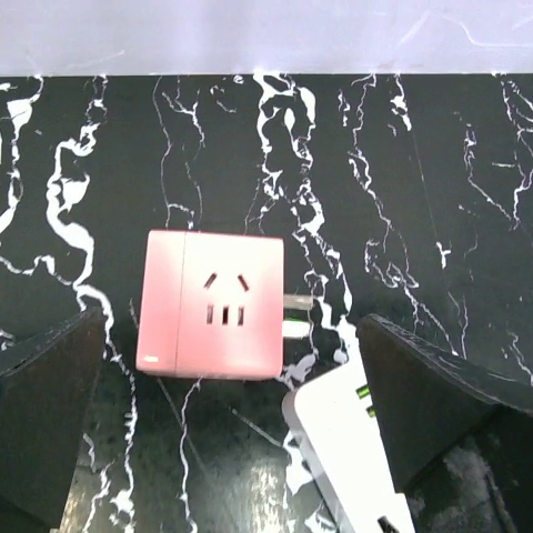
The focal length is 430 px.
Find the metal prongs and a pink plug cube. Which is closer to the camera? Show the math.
Metal prongs: at (294, 330), depth ~ 20.2 cm
Pink plug cube: at (210, 302), depth ~ 17.9 cm
Comparison: 17.9 < 20.2
Closer: pink plug cube
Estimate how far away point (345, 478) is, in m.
0.19
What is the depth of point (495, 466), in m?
0.07
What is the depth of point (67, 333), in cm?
11.9
